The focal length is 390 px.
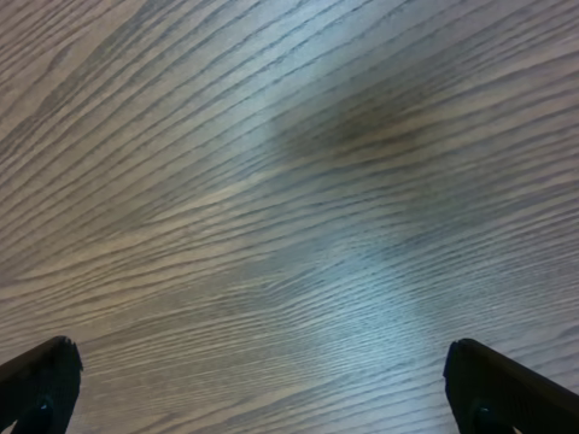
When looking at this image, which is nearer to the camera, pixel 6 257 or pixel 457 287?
pixel 457 287

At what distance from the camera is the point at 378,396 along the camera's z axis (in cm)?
29.5

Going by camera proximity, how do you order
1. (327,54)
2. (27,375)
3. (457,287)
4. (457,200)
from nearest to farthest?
(27,375)
(327,54)
(457,200)
(457,287)

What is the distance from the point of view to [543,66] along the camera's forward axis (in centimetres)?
20.3

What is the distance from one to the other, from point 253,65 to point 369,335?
0.633 feet

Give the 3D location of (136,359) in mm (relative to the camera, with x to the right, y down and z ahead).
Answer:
(-127, 119, 317)

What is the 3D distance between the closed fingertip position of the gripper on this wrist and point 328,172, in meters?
0.158

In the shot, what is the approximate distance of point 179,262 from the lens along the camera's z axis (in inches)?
10.85

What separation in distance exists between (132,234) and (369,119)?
178 mm

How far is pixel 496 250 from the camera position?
0.793 ft

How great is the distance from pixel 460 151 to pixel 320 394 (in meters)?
0.203

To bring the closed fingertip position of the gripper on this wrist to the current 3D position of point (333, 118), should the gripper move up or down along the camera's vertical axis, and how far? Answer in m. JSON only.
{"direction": "up", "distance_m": 0.091}

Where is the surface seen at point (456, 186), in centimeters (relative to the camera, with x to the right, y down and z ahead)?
(9.5, -1.8, 23.1)

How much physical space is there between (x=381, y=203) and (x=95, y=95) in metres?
0.190

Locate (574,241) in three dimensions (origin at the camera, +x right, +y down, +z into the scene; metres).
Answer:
(0.163, 0.014, 0.234)

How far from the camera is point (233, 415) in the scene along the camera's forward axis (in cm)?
32.4

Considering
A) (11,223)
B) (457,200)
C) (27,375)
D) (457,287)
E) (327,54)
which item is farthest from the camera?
(11,223)

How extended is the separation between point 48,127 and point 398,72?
0.223 metres

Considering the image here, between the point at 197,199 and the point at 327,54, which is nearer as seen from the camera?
the point at 327,54

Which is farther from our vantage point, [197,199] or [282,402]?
[282,402]

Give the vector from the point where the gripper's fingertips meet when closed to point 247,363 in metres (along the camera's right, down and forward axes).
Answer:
(-0.026, 0.079, 0.206)

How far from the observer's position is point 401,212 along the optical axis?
24.1 centimetres

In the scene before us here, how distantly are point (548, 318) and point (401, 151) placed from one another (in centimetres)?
14.3

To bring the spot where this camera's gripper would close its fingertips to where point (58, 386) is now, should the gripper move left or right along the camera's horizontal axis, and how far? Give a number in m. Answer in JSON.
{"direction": "left", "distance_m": 0.044}

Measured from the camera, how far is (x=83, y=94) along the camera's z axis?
239 millimetres

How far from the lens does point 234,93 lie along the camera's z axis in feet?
0.745

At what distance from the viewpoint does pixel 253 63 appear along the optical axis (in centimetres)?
22.0
